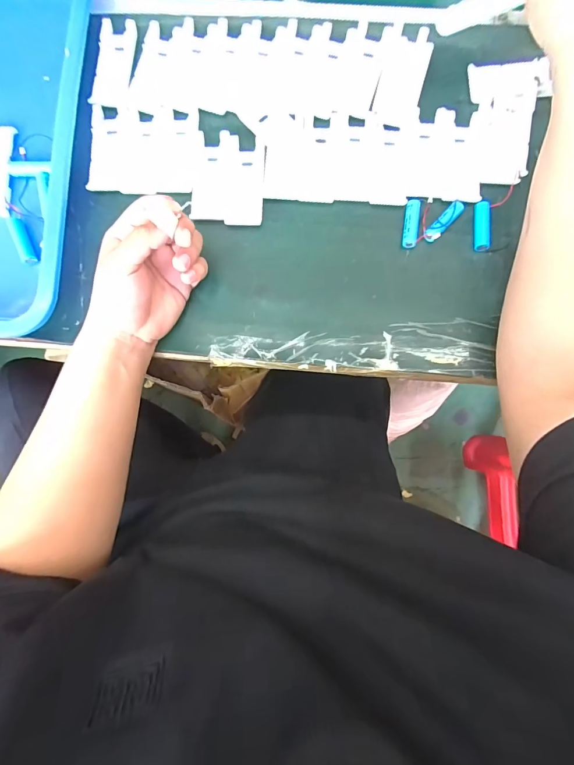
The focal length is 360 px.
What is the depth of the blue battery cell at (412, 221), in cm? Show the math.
Edges: (414, 198), (408, 249)
Real span ≈ 5.4 cm
Span in the image = √((414 − 408)² + (249 − 198)²) = 51 px
Depth = focal length × real span ÷ span in the image = 360 × 5.4 ÷ 51 = 38.1 cm
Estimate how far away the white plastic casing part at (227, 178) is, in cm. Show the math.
Edges: (227, 131), (227, 225)
Real span ≈ 10.4 cm
Span in the image = 225 − 131 = 94 px
Depth = focal length × real span ÷ span in the image = 360 × 10.4 ÷ 94 = 39.8 cm
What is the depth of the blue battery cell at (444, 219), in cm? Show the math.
Edges: (462, 202), (425, 241)
Real span ≈ 5.7 cm
Span in the image = √((462 − 425)² + (241 − 202)²) = 54 px
Depth = focal length × real span ÷ span in the image = 360 × 5.7 ÷ 54 = 38.0 cm
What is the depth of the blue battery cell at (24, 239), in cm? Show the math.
Edges: (12, 215), (31, 263)
Real span ≈ 5.6 cm
Span in the image = √((31 − 12)² + (263 − 215)²) = 52 px
Depth = focal length × real span ÷ span in the image = 360 × 5.6 ÷ 52 = 38.8 cm
